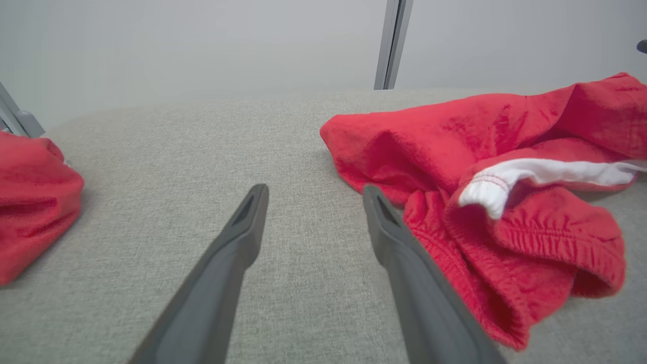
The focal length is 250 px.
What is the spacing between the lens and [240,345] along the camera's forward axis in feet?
0.427

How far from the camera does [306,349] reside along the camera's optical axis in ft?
0.426

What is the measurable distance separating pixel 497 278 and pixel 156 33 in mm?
739

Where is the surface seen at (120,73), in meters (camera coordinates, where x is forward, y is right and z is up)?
(0.598, -0.504, 0.254)

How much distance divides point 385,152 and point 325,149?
8.2 cm

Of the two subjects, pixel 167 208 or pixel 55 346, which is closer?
pixel 55 346

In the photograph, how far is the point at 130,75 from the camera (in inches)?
23.73

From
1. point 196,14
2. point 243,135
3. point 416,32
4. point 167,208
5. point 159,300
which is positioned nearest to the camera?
point 159,300

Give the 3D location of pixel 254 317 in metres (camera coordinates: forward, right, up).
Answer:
(0.140, -0.039, -0.082)

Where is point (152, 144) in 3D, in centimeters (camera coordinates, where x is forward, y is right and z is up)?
(26.8, -18.7, 3.4)

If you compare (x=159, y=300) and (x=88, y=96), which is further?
(x=88, y=96)

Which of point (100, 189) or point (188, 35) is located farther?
point (188, 35)

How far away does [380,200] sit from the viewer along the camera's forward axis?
0.306 ft

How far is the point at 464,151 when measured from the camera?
0.180 m

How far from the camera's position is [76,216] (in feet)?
0.610

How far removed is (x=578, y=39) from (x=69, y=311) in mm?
1136

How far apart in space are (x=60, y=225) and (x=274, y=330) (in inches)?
6.97

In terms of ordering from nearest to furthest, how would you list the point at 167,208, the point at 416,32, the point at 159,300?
the point at 159,300 < the point at 167,208 < the point at 416,32

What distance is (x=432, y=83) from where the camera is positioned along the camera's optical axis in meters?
0.716

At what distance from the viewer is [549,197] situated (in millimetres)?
142

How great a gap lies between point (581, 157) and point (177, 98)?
2.543ft

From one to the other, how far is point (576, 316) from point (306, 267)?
169 millimetres

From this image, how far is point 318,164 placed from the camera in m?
0.233
